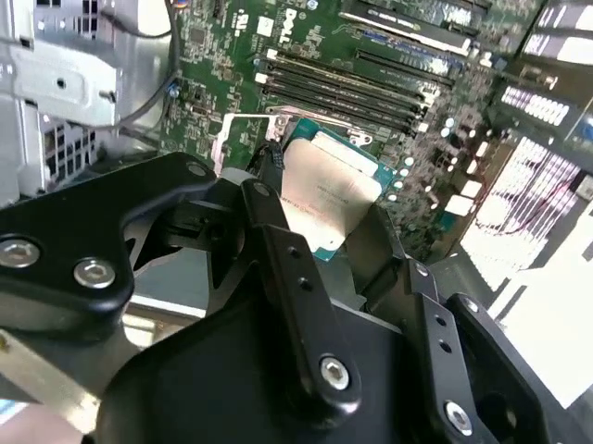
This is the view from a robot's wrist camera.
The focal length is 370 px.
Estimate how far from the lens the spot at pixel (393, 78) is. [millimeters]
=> Estimated at 321 mm.
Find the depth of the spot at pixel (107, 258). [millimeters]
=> Somewhere near 69 mm.
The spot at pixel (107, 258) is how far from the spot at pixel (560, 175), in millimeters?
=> They're about 288 mm apart.
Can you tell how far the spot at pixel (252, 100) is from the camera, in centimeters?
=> It's 33 cm away.
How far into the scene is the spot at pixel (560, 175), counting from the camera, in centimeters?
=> 25 cm.
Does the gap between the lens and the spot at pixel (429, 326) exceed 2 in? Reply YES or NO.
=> YES.
